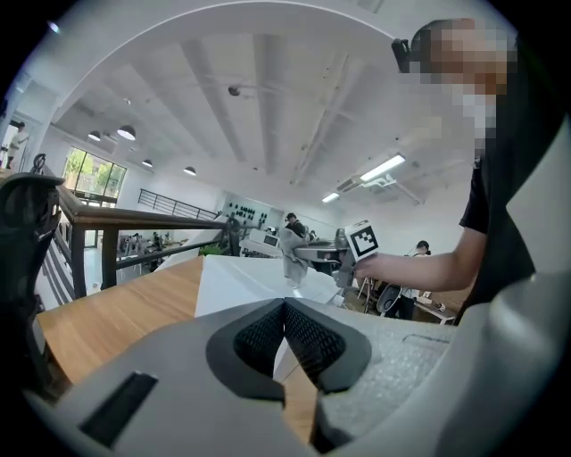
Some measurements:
Which object has the greater depth, the microwave near x=271, y=239 or the cloth near x=291, y=255? -> The microwave lies farther out.
At what distance from the camera does the surface at x=378, y=175 appear? Roughly is fine. -> Maybe 8 feet.
How far does the camera sit from the surface at x=210, y=294? Roughly is fine. -> I'd estimate 1 foot.
